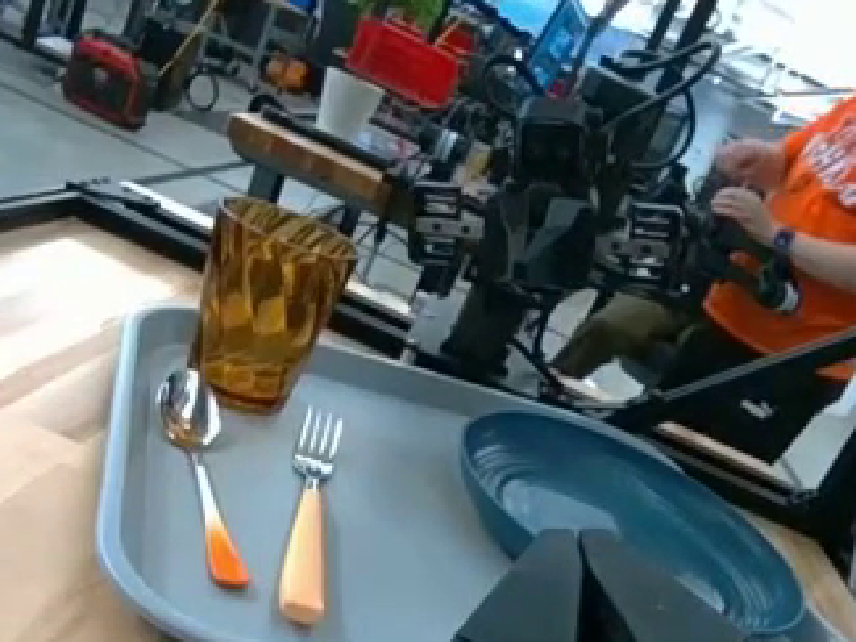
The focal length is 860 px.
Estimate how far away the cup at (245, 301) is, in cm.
51.3
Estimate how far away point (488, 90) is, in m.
2.023
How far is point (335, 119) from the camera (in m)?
2.020
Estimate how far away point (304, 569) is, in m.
0.398
